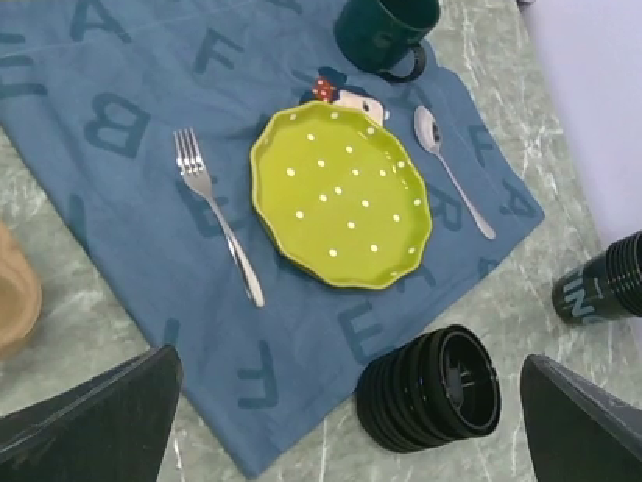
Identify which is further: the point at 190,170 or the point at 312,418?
the point at 190,170

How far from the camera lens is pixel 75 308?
0.466 m

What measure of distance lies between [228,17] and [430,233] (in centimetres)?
29.7

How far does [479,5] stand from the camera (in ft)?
2.822

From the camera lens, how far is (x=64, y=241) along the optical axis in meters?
0.481

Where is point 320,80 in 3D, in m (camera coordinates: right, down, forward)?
(0.001, -0.166, 0.654)

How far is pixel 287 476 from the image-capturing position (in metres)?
0.486

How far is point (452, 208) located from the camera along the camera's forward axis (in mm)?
681

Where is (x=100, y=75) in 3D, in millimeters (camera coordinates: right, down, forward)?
(-183, -137, 539)

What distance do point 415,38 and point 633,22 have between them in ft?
1.149

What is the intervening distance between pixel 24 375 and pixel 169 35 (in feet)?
1.079

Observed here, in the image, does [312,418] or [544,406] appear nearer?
[544,406]

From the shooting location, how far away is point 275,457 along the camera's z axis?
0.472 m

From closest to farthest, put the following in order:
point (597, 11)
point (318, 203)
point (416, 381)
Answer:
1. point (416, 381)
2. point (318, 203)
3. point (597, 11)

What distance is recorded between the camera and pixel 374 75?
0.698 m

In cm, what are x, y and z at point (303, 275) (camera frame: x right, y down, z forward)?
(-1.5, 3.2, 56.0)

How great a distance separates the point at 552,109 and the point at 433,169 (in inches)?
11.01

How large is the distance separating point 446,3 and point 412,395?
22.57 inches

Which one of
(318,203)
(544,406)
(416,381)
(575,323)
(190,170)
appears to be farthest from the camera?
(575,323)

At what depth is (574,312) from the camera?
68.6 cm

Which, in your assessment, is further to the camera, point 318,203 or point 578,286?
point 578,286

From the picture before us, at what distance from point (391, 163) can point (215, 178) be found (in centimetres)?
19.4

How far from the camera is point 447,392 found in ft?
1.434
